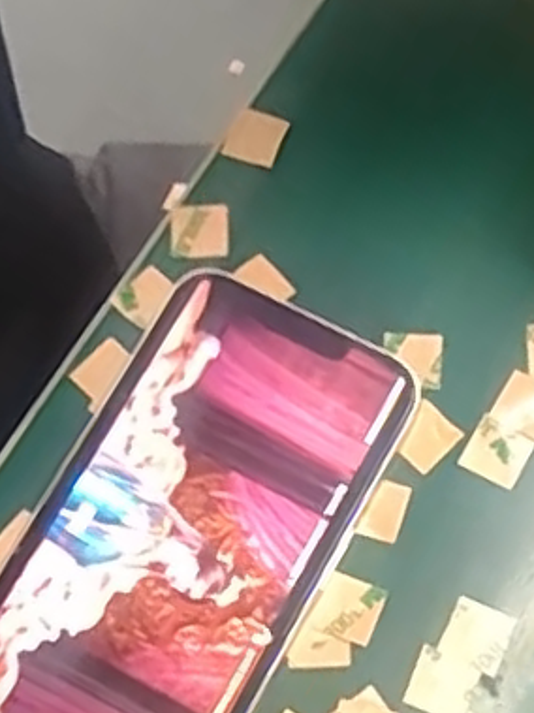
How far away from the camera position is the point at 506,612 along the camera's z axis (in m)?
0.253

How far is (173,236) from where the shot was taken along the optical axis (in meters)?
0.303

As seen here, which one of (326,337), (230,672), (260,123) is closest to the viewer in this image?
(230,672)

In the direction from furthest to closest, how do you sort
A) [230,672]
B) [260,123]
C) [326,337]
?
1. [260,123]
2. [326,337]
3. [230,672]

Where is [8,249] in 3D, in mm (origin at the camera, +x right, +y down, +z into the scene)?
(-68, -28, 299)

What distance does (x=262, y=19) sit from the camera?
1.652 ft

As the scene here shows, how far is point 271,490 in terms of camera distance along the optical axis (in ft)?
0.862

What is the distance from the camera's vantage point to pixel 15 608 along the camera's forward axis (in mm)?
260

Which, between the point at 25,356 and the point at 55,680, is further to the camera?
the point at 25,356

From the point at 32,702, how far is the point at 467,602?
0.106m

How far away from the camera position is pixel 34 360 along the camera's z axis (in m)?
0.324

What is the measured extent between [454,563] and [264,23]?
318 millimetres

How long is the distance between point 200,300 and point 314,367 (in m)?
0.035

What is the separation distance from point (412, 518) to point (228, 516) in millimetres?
46

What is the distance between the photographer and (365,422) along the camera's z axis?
267 mm

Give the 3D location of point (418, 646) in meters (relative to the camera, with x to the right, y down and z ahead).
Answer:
(0.036, 0.070, 0.253)

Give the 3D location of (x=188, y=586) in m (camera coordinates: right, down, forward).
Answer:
(-0.019, 0.055, 0.257)

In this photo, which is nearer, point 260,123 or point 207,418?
point 207,418

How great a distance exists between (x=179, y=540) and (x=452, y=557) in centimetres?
6.7

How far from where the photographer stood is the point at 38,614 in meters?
0.259

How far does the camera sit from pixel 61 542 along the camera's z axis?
0.264 m

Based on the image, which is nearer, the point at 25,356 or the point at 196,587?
the point at 196,587

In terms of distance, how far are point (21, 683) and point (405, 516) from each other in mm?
101
